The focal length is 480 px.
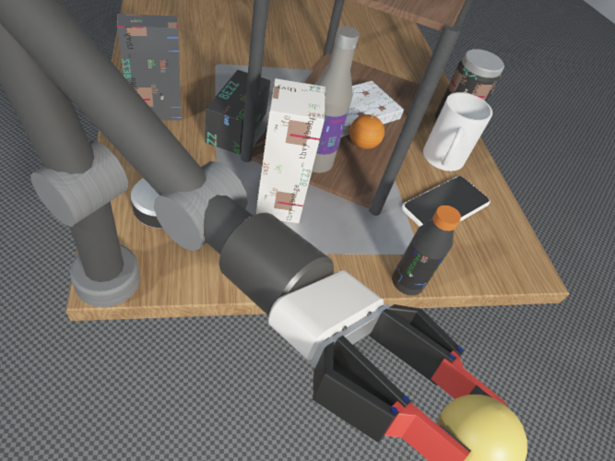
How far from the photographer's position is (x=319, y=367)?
328 mm

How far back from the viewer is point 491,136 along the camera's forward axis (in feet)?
7.024

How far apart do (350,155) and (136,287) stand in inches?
17.18

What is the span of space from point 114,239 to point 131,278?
0.069 metres

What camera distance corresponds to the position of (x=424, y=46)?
1170mm

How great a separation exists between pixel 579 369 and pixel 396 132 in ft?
3.348

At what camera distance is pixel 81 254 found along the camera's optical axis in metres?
0.536

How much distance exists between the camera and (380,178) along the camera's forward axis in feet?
2.703

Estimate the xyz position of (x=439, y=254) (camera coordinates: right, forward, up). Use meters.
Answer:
(0.167, 0.613, -0.031)

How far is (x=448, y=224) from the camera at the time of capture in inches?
22.92

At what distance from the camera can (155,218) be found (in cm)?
66.3

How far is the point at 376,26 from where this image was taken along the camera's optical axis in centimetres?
119.7

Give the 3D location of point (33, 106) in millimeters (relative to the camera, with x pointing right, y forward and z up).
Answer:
(-236, 402, 107)

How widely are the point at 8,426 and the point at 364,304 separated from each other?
1.078m

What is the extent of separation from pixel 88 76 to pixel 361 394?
0.320m

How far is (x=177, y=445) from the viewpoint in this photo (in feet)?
3.620

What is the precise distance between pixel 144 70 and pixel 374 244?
1.505 feet

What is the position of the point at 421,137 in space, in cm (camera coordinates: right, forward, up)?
(21.9, 93.2, 17.8)
